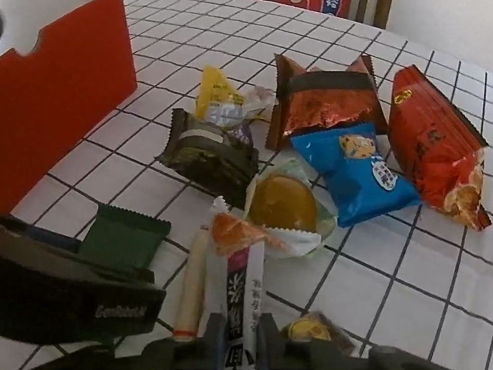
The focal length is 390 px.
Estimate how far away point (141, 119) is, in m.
0.318
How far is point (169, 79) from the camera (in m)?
0.360
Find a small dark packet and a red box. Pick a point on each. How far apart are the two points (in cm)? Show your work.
Small dark packet: at (202, 152), depth ~ 23.0 cm
Red box: at (28, 107), depth ~ 23.9 cm
Difference in the image plane ~ 13.6 cm
Depth difference = 23.9 - 23.0 = 0.9 cm
Straight-line distance = sqrt(difference in the image plane**2 + depth difference**2) = sqrt(13.6**2 + 0.9**2) = 13.6 cm
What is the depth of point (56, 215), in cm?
25.2
